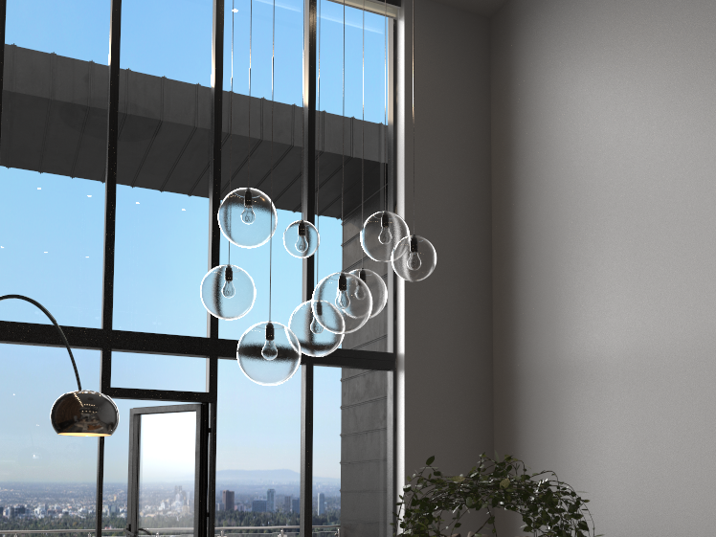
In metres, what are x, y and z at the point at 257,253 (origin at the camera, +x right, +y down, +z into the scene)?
(-0.88, -0.12, 7.64)

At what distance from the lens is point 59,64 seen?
290 inches

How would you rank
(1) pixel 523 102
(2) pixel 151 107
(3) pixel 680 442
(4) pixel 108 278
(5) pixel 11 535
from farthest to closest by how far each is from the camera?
(1) pixel 523 102, (2) pixel 151 107, (4) pixel 108 278, (5) pixel 11 535, (3) pixel 680 442

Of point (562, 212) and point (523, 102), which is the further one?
point (523, 102)

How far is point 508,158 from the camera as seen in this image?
826 cm

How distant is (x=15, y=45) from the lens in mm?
7262

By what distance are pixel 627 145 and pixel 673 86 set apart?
21.9 inches

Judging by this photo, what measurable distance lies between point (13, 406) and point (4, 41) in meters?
2.84

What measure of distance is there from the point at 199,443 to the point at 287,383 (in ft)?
3.14

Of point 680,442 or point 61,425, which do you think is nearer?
point 61,425

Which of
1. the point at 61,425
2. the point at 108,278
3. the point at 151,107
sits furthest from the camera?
the point at 151,107

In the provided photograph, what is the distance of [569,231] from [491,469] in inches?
91.5

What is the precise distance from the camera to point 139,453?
7.37 m

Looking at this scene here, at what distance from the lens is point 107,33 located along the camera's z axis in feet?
24.9

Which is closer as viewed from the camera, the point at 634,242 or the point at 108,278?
the point at 634,242

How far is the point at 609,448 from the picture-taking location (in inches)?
248

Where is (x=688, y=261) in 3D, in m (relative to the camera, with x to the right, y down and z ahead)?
(2.31, -0.05, 5.85)

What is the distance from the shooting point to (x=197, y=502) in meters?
6.84

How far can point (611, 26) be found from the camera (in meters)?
7.08

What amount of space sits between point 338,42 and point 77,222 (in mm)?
3057

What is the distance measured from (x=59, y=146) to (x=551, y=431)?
4674 mm

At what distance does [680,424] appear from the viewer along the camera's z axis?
5660 millimetres

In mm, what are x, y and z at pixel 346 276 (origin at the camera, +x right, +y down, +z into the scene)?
(-45, 32, 3266)
